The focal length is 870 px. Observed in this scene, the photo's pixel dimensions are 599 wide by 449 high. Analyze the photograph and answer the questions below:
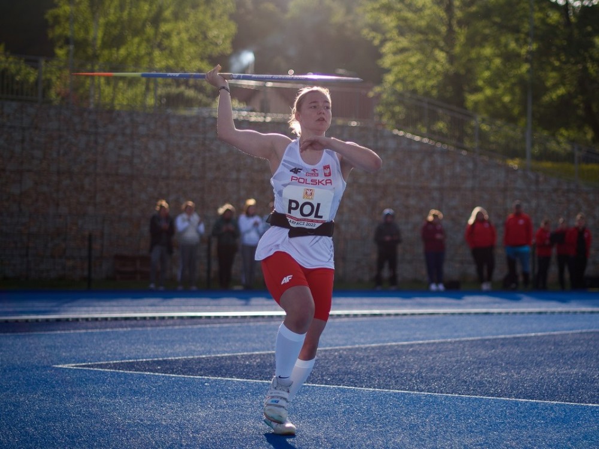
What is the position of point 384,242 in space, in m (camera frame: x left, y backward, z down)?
(-2.18, -22.16, 0.47)

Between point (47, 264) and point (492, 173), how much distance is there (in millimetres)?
13819

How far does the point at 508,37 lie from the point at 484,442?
107 ft

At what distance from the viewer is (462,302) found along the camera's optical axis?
18.2 m

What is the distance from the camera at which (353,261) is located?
981 inches

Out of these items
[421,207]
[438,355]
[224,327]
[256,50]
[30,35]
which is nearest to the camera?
[438,355]

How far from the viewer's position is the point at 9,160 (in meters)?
24.3

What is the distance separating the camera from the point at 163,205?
66.9 feet

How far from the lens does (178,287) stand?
2084 centimetres

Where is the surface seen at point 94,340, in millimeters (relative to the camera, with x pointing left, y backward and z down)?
(2427, -10281, 1382)

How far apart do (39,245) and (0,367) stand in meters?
13.4

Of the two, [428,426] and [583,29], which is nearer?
[428,426]

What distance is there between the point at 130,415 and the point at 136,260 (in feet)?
59.4

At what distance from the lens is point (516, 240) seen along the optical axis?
2211 centimetres

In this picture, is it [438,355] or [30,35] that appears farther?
[30,35]

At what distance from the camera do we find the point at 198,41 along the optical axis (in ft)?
141

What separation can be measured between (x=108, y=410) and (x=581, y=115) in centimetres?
3296

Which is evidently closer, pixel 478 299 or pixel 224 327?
pixel 224 327

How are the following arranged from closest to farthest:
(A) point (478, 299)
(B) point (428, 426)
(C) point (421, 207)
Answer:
(B) point (428, 426)
(A) point (478, 299)
(C) point (421, 207)

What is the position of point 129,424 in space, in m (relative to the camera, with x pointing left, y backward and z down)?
(1.08, -5.48, 1.27)

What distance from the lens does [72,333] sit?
11.0 metres

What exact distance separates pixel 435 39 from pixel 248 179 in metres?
20.3

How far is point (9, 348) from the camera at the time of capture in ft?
30.6
